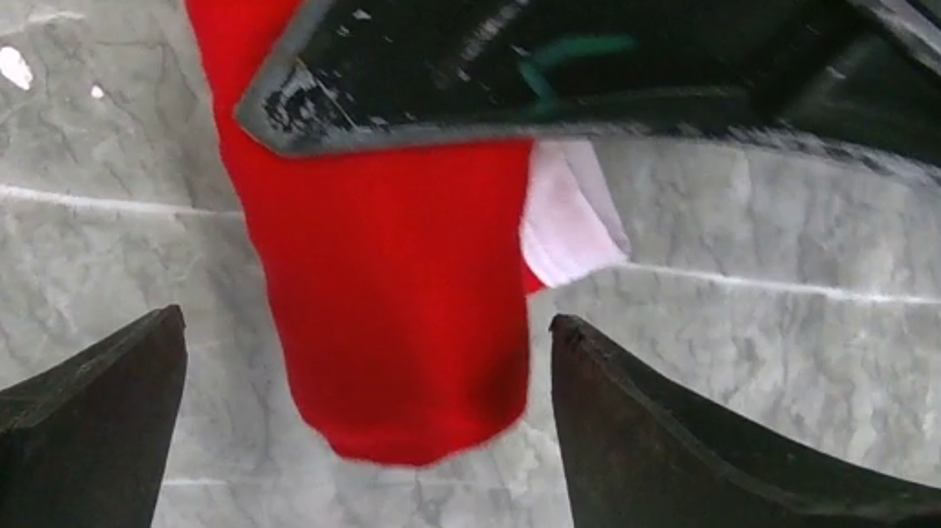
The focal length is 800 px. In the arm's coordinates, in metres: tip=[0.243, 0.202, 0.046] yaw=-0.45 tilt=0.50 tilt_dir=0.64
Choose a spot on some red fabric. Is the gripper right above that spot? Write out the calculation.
Red fabric: at (380, 227)
Spot straight below the gripper: (362, 327)
Error right in the picture ~ 0.003 m
Error up in the picture ~ 0.022 m
Picture right, in the arm's axes = (cos(yaw), sin(yaw)) = (cos(-0.45), sin(-0.45)) = (0.900, -0.435)
Picture up, in the arm's axes = (-sin(yaw), cos(yaw)) = (0.435, 0.900)
Move = error right * picture right + error up * picture up = 0.003 * (0.900, -0.435) + 0.022 * (0.435, 0.900) = (0.012, 0.018) m
Goal = tip + move = (0.243, 0.202) + (0.012, 0.018) = (0.255, 0.220) m
Distance to move = sqrt(0.012**2 + 0.018**2) = 0.022 m
Lined up (within 0.02 m)? 0.022 >= 0.02, so no
